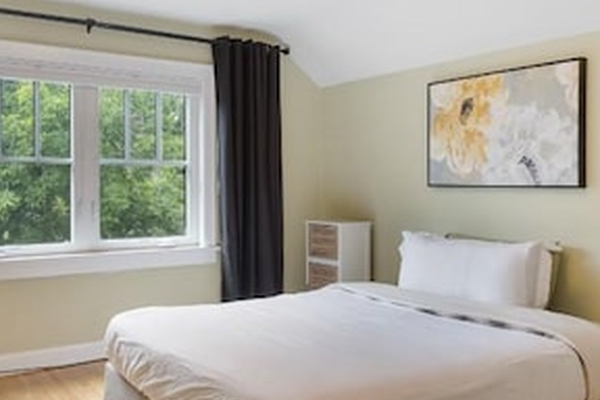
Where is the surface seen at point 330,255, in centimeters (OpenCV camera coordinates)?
(20, 39, 451)

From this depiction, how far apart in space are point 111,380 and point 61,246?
125 centimetres

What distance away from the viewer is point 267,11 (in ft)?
13.5

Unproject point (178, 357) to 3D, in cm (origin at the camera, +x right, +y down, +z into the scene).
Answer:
(-48, 61, 238)

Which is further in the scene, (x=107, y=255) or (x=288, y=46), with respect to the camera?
(x=288, y=46)

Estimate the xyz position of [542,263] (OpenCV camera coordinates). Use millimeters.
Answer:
(1241, 324, 3352)

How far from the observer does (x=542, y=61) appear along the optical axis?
11.6 ft

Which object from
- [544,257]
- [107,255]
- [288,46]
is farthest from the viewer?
[288,46]

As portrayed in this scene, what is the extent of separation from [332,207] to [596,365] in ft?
8.36

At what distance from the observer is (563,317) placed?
3.03 metres

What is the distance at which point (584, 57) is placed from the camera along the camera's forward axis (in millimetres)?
3361

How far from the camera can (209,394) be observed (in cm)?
215

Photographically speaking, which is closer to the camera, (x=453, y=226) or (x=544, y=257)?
(x=544, y=257)

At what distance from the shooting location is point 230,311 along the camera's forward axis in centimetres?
313

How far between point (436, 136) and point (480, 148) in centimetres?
34

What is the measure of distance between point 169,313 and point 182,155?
5.52 ft

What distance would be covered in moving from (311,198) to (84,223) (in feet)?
6.18

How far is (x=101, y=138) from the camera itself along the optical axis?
158 inches

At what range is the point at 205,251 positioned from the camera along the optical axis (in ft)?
14.5

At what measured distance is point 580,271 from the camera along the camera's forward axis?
3461 millimetres

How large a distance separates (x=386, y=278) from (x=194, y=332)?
2160 millimetres

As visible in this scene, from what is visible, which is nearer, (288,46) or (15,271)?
(15,271)

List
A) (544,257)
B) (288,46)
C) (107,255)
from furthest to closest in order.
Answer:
(288,46)
(107,255)
(544,257)
